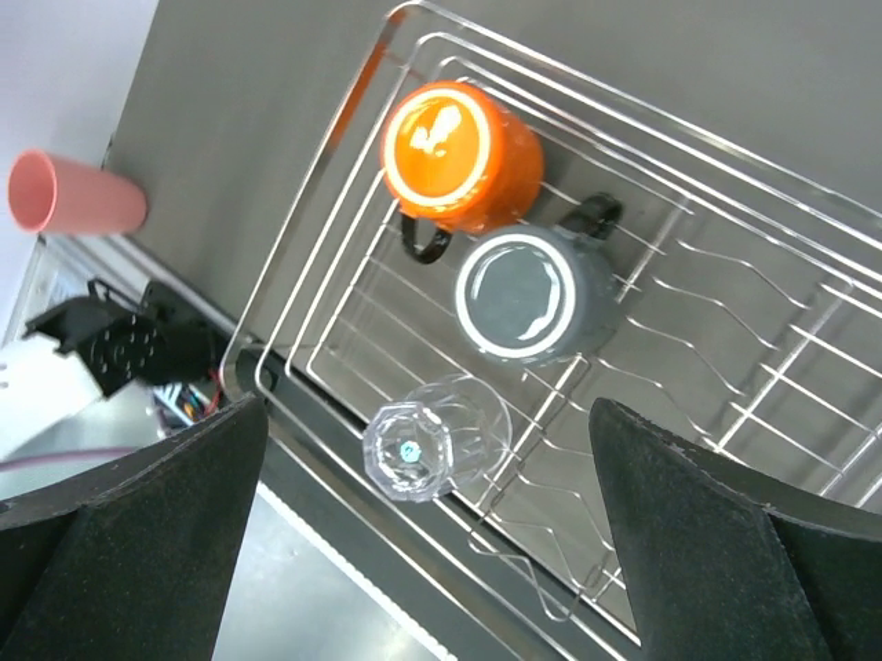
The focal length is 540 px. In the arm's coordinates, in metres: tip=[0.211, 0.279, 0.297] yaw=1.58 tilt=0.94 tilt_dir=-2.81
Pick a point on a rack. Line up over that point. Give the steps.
Rack: at (742, 347)
Spot straight below the gripper: (580, 362)
Gap right in the image: about 0.107 m
Gap up in the image: about 0.012 m
Image right, in the arm's axes = (cos(yaw), sin(yaw)) = (cos(1.58), sin(1.58)) = (-0.009, 1.000)
Image up, in the arm's axes = (-sin(yaw), cos(yaw)) = (-1.000, -0.009)
Move = gap right * image right + gap up * image up = 0.107 * (-0.009, 1.000) + 0.012 * (-1.000, -0.009) = (-0.013, 0.107) m
New position = tip + move = (0.211, 0.279) + (-0.013, 0.107) = (0.198, 0.386) m
Length of the move = sqrt((-0.013)^2 + 0.107^2) = 0.108 m
Lined up already (within 0.02 m)? 0.108 >= 0.02, so no
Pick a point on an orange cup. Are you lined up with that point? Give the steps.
Orange cup: at (460, 159)
Spot straight below the gripper: (580, 362)
Gap right in the image: about -0.055 m
Gap up in the image: about 0.126 m
Image right, in the arm's axes = (cos(yaw), sin(yaw)) = (cos(1.58), sin(1.58)) = (-0.009, 1.000)
Image up, in the arm's axes = (-sin(yaw), cos(yaw)) = (-1.000, -0.009)
Move = gap right * image right + gap up * image up = -0.055 * (-0.009, 1.000) + 0.126 * (-1.000, -0.009) = (-0.126, -0.056) m
New position = tip + move = (0.211, 0.279) + (-0.126, -0.056) = (0.085, 0.223) m
Length of the move = sqrt((-0.126)^2 + (-0.056)^2) = 0.138 m
Lined up (within 0.02 m)? 0.138 >= 0.02, so no
